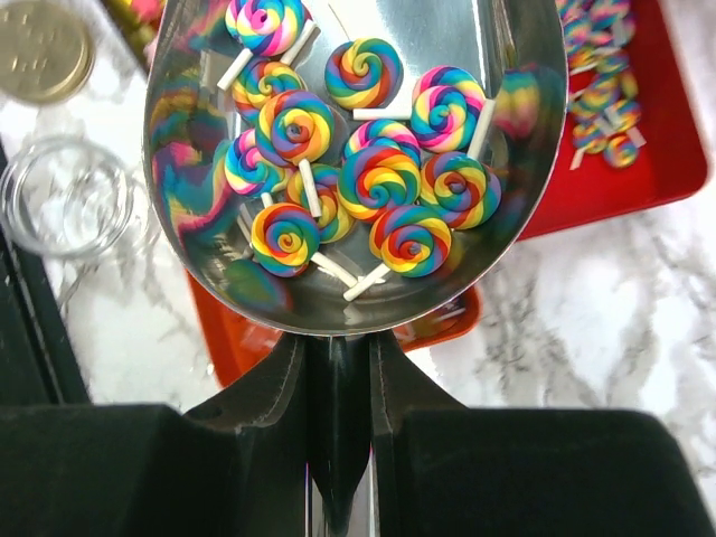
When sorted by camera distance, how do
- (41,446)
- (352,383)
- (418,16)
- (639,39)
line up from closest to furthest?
(41,446)
(352,383)
(418,16)
(639,39)

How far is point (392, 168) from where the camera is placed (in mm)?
138

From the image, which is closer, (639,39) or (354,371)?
(354,371)

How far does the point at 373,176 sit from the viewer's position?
13.7 cm

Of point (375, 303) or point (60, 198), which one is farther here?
point (60, 198)

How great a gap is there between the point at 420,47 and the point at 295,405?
0.394ft

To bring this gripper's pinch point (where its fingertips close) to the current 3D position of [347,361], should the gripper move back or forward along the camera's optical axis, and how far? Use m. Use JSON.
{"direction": "back", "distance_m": 0.044}

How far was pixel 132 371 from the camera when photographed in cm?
34.2

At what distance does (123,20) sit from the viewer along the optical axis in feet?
1.11

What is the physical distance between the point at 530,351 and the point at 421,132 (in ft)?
0.86

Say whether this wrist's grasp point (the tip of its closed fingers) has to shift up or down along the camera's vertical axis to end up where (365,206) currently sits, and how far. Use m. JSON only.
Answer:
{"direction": "up", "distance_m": 0.040}

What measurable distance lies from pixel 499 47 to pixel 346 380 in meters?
0.11

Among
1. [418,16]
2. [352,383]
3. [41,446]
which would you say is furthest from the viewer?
[418,16]

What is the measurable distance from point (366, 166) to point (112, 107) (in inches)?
12.37

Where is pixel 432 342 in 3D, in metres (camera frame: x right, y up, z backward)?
(0.052, -0.052, -0.319)

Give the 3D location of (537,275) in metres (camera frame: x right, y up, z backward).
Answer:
(0.143, -0.004, -0.354)

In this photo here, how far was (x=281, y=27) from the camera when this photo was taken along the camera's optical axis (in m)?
0.14

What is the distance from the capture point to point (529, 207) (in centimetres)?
11.8

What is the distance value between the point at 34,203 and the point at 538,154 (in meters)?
0.39

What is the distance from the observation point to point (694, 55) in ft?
1.21

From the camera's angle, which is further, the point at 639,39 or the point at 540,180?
the point at 639,39

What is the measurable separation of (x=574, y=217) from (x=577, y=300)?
67 mm

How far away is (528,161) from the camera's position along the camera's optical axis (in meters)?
0.12

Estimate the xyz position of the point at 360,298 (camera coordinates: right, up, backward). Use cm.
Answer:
(0.0, -0.8, -13.5)

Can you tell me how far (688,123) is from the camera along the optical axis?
12.27 inches

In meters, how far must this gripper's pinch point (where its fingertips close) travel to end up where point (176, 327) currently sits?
0.24

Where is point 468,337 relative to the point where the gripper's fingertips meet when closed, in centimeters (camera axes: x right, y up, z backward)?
(9.1, -3.3, -20.0)
